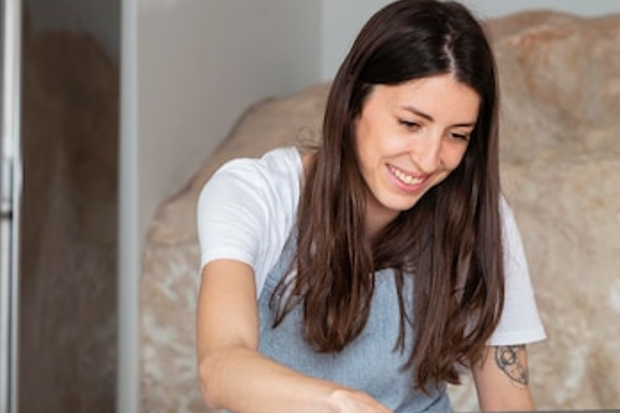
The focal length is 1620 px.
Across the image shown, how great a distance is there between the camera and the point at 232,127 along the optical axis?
4711 mm

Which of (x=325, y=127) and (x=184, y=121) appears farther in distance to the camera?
(x=184, y=121)

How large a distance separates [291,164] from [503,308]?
0.36 metres

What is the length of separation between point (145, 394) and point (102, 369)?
0.16 metres

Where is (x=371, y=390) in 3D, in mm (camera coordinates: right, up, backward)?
(86, -259, -2276)

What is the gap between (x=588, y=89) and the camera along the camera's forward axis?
4.30 metres

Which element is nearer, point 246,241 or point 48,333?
point 246,241

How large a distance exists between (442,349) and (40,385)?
1.85 m

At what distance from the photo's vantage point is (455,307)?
2.23 metres

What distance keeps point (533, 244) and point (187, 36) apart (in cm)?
113

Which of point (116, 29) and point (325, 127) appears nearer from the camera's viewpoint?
point (325, 127)

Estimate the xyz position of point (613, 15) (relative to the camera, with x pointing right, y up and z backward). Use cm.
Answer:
(84, 53, -454)

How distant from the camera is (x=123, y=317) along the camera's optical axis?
4.20 metres

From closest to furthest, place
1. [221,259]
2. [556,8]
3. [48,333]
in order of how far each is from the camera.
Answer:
[221,259] < [48,333] < [556,8]

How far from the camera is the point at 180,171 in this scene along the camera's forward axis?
14.5ft

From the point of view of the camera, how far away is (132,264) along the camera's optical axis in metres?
4.18

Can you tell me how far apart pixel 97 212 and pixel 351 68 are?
2012 millimetres

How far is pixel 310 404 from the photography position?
5.74ft

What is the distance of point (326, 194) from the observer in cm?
221

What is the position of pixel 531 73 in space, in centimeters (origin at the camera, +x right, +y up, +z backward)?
(59, 35, -435)

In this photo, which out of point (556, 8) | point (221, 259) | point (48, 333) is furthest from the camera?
point (556, 8)

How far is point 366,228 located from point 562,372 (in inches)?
71.9

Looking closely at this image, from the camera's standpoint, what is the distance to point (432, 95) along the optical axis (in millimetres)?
2086
